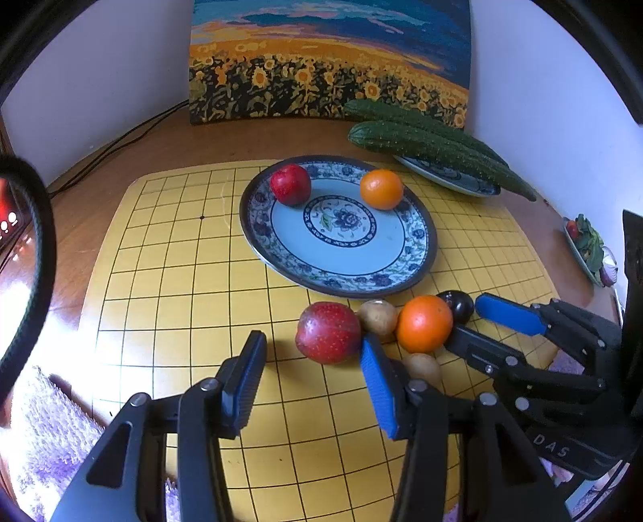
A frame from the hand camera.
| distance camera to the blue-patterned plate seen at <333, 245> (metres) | 0.166 |
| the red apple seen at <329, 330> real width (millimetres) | 30 |
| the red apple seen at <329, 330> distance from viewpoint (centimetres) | 10.6 |
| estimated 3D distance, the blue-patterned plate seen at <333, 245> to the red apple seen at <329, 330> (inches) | 3.0 |
